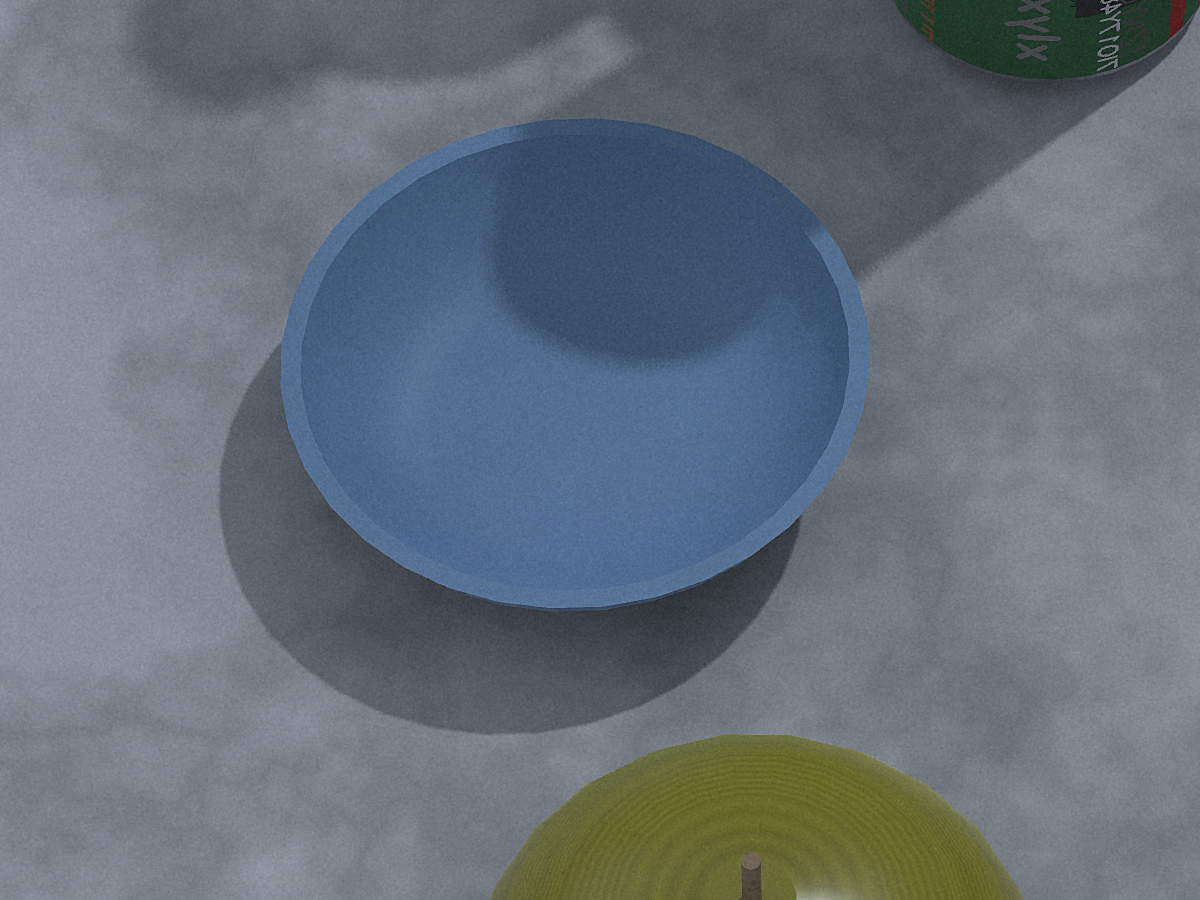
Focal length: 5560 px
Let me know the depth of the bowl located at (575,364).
The bowl located at (575,364) sits about 83.5 centimeters away.

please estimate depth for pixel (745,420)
It's about 82.8 centimeters away.

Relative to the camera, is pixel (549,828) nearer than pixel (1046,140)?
yes

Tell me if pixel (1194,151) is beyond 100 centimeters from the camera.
no

